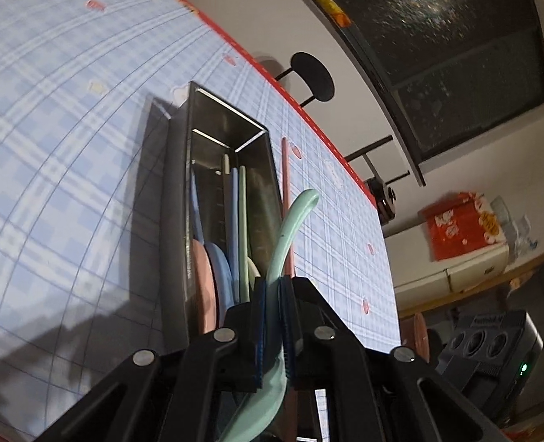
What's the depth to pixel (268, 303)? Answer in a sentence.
It's roughly 111 mm from the lens.

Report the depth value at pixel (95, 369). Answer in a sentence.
It's about 93 mm away.

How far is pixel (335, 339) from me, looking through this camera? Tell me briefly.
Maybe 76 mm.

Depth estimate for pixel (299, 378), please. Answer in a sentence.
I'd say 67 mm.

